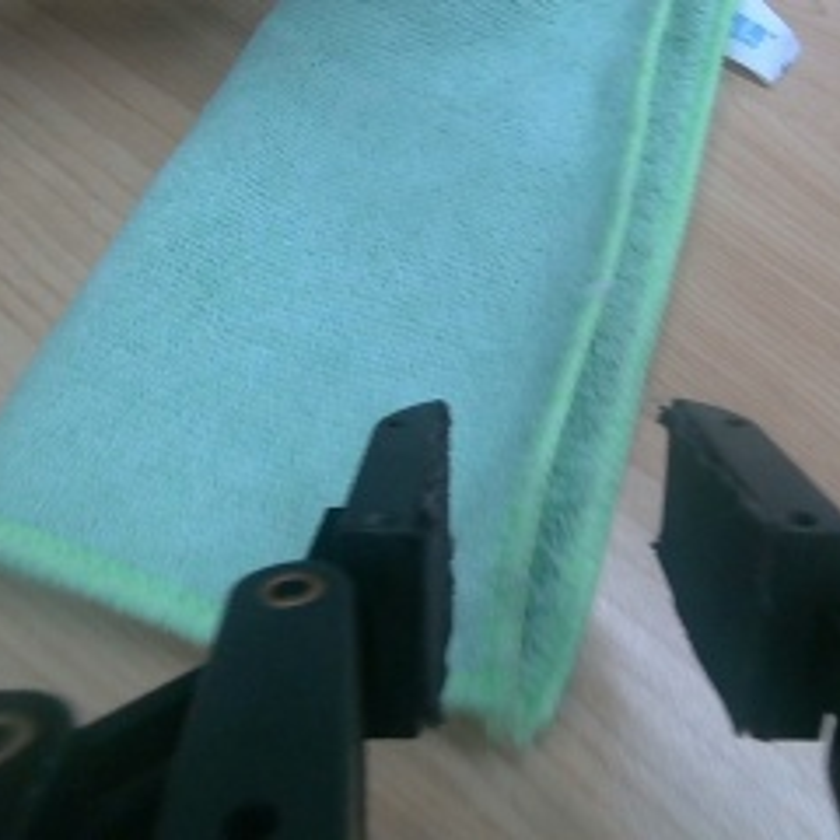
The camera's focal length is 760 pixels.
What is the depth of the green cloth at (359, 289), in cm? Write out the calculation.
Physical size ≈ 13.4 cm
Endpoints: (129, 219), (641, 376)
Size in pixels = √((641 − 129)² + (376 − 219)²) = 536 px
Depth = focal length × physical size ÷ size in pixels = 760 × 13.4 ÷ 536 = 19.0 cm
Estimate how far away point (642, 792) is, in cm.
13.4
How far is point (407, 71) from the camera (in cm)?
21.7
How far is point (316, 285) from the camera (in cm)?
18.3
